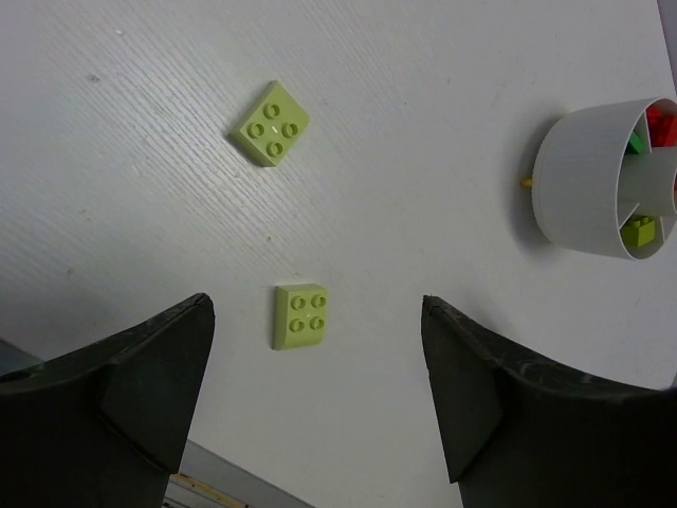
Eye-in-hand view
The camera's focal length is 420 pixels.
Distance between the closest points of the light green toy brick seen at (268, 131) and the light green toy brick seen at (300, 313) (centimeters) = 8.0
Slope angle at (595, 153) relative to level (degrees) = 88
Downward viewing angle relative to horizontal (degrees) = 56
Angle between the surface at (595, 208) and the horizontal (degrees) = 90
